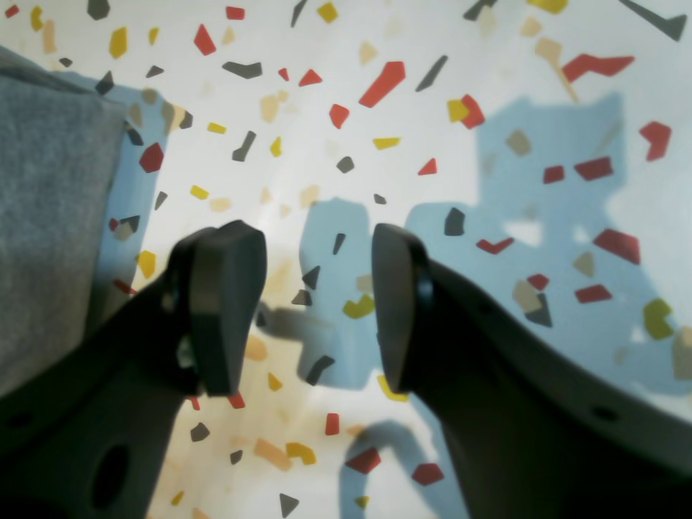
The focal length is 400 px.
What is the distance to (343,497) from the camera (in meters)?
0.163

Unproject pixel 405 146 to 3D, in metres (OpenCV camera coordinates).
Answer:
(0.023, -0.044, 0.158)

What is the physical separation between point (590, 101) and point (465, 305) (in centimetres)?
11.3

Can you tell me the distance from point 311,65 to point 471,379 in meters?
0.139

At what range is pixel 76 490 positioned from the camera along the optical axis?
5.3 centimetres

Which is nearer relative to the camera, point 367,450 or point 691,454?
point 691,454

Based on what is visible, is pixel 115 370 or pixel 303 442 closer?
pixel 115 370

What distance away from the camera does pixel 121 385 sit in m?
0.063

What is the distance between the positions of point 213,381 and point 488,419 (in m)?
0.055

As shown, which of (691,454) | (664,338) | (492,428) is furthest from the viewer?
(664,338)

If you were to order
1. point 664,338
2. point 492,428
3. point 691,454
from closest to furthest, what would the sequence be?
point 691,454
point 492,428
point 664,338

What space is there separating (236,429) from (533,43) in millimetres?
196

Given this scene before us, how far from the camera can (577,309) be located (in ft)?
0.486

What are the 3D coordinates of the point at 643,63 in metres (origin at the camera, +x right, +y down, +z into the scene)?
(0.102, -0.068, 0.147)

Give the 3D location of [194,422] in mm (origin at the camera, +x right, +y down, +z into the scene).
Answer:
(-71, 76, 178)

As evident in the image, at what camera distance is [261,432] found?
170 mm

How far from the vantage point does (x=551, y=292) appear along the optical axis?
150 millimetres

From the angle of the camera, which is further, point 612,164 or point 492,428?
point 612,164

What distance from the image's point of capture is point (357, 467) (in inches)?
6.38

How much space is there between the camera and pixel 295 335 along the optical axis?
0.167 m

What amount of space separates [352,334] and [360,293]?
0.057 feet

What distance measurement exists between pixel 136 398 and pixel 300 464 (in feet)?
0.388

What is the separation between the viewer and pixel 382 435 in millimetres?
160
